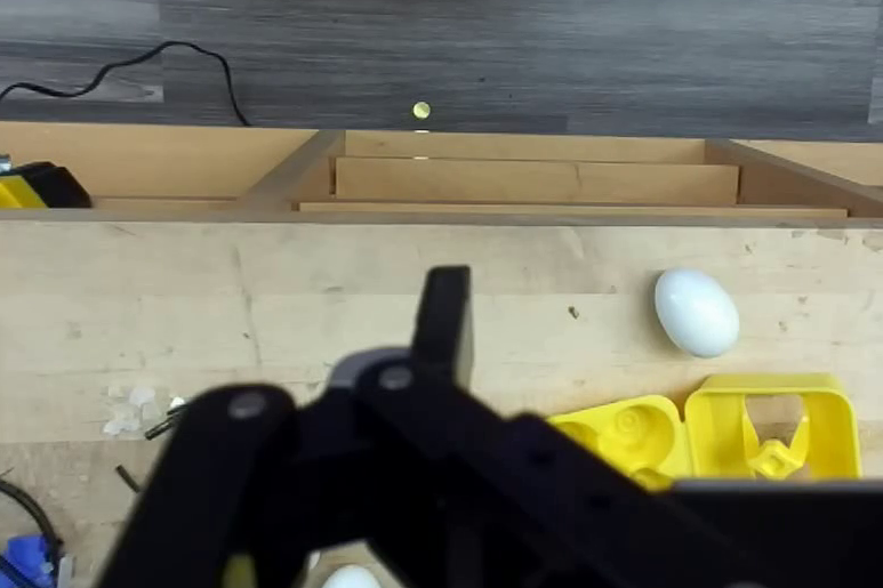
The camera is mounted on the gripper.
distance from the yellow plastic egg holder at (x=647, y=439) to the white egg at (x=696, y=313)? 0.10m or so.
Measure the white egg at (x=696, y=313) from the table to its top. It stands 0.04m high.
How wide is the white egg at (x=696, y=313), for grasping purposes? I'd put it at 0.06m.
